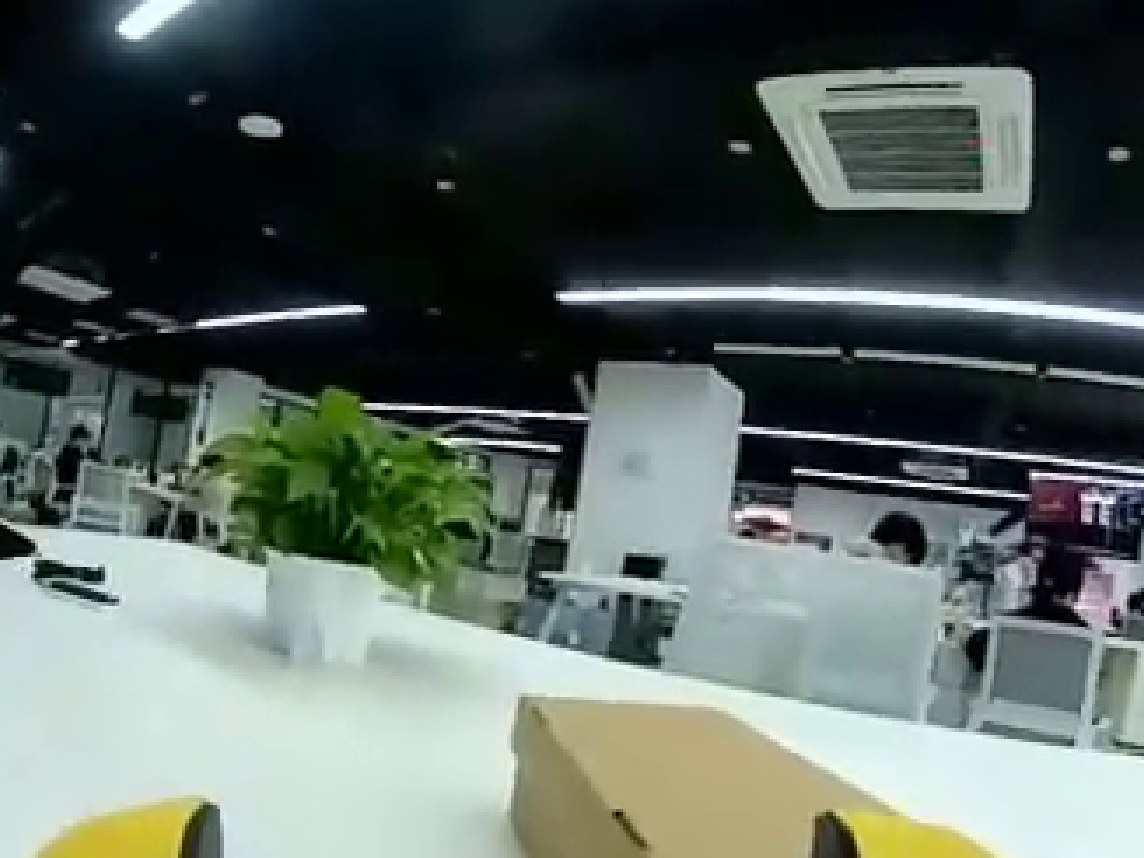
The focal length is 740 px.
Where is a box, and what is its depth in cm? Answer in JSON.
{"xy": [662, 821], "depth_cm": 27.7}
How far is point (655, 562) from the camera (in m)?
5.085
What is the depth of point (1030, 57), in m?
1.621
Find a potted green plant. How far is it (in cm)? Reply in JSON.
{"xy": [344, 499], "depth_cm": 82.8}
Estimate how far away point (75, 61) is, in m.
2.626
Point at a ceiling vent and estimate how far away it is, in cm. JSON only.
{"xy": [935, 138], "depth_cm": 199.1}
